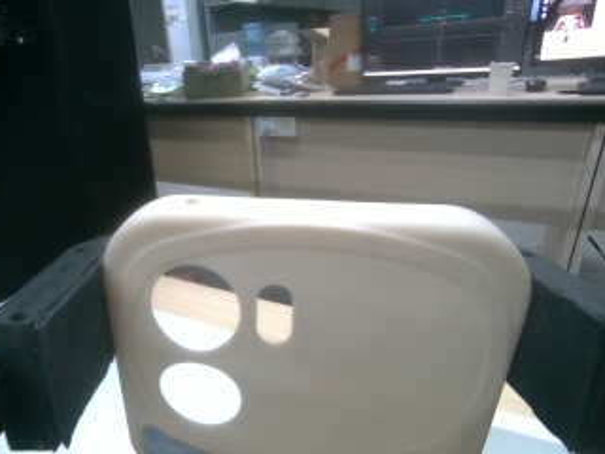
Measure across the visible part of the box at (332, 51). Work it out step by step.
True span ≈ 20.5 cm
Opposite edges: (312, 51), (360, 51)
Span in pixels = 360 − 312 = 48 px
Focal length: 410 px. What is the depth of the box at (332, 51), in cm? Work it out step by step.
Distance = focal length × true span / span in pixels = 410 × 20.5 / 48 = 175.1 cm
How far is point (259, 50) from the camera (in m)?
3.472
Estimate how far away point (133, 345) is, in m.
0.088
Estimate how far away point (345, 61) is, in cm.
177.8
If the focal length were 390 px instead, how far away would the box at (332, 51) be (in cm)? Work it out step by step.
Distance = focal length × true span / span in pixels = 390 × 20.5 / 48 = 166.6 cm
